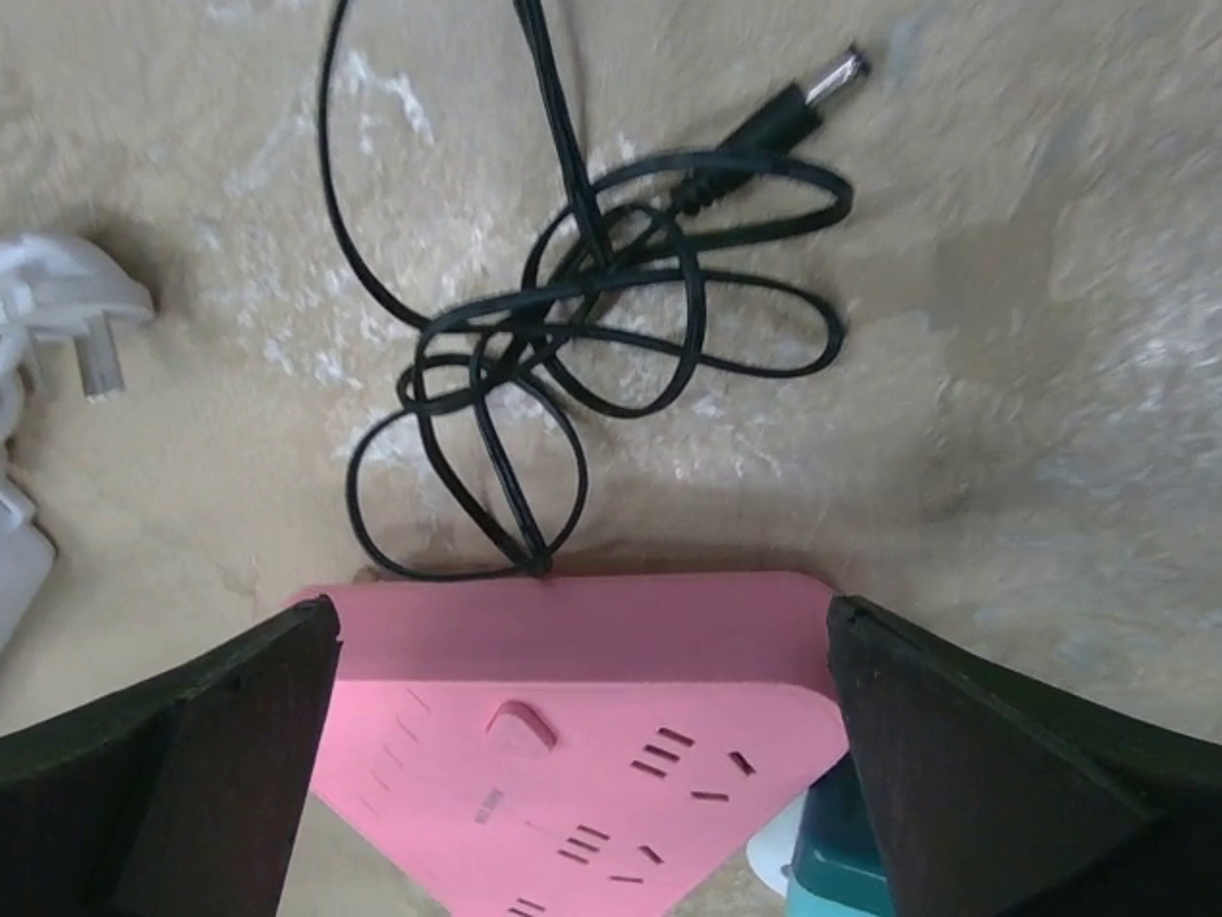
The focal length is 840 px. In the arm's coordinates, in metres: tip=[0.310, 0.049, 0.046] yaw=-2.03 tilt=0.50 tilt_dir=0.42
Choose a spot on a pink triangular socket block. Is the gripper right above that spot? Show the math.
Pink triangular socket block: pixel (572, 705)
Going straight down, the gripper lands at: (656, 506)
Offset right in the picture ~ -0.003 m
Offset up in the picture ~ -0.024 m
Picture right, in the arm's axes = (cos(yaw), sin(yaw)) = (cos(-2.03), sin(-2.03)) = (-0.443, -0.896)
Picture up, in the arm's axes = (-sin(yaw), cos(yaw)) = (0.896, -0.443)
Move = offset right * picture right + offset up * picture up = -0.003 * (-0.443, -0.896) + (-0.024) * (0.896, -0.443) = (-0.020, 0.013) m
New position = tip + move = (0.310, 0.049) + (-0.020, 0.013) = (0.290, 0.062) m
Distance to move = sqrt((-0.020)**2 + 0.013**2) = 0.024 m
Lined up (within 0.02 m)? 0.024 >= 0.02, so no
